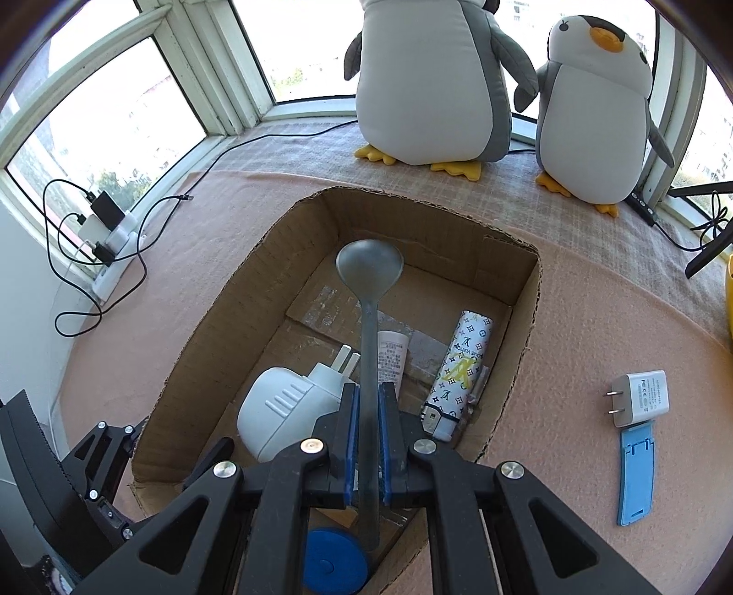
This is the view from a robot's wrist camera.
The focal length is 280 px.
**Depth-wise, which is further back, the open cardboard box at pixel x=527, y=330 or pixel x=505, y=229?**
pixel x=505, y=229

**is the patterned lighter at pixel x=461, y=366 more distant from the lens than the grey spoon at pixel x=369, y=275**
yes

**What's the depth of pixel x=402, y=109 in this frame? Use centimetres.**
approx. 22.3 cm

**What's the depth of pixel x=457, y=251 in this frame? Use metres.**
approx. 0.176 m

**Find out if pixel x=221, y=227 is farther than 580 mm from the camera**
no

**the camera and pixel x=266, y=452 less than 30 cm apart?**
yes

